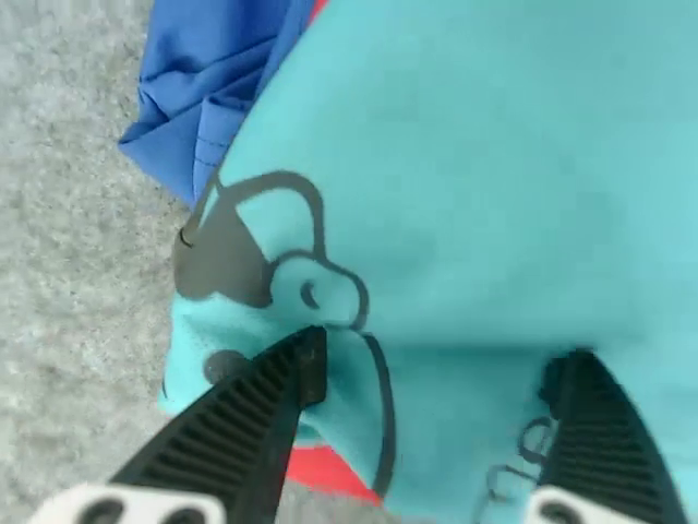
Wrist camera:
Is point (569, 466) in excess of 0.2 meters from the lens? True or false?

false

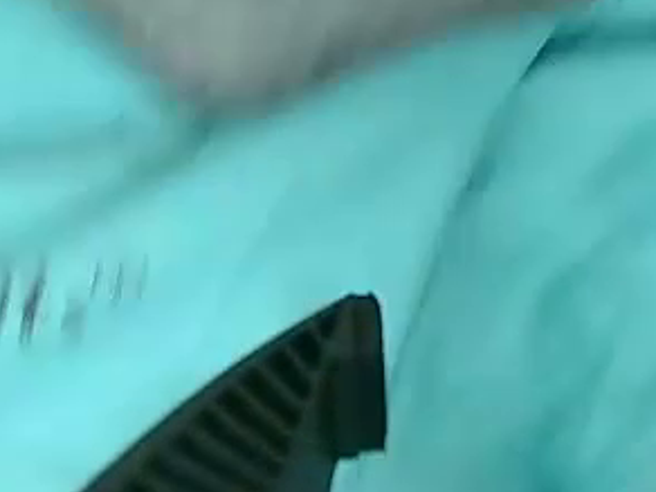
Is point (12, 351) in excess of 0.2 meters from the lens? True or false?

true

